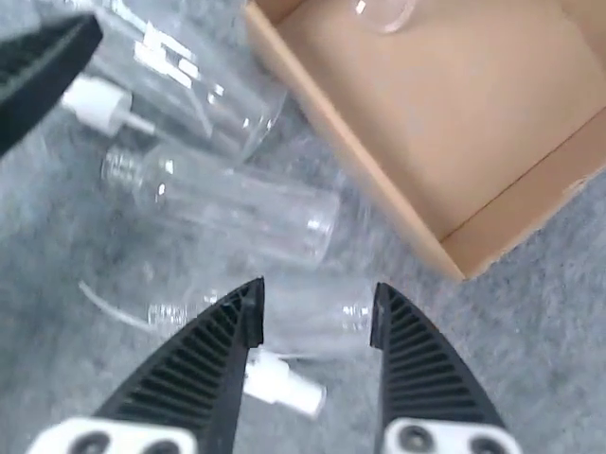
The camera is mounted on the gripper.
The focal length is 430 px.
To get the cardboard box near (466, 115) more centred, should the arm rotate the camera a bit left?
no

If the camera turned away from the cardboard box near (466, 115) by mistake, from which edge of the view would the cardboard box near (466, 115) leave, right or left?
right

